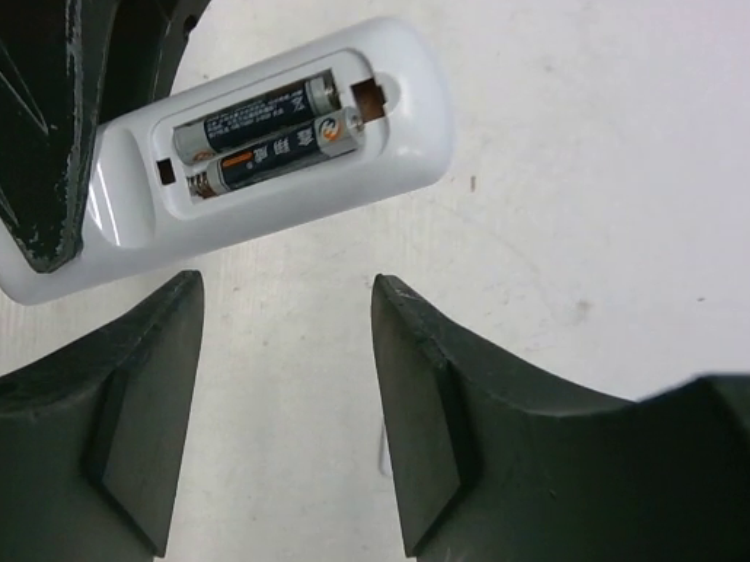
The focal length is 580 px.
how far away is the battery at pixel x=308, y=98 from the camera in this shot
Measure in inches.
5.5 inches
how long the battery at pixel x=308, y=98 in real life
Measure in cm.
4.3 centimeters
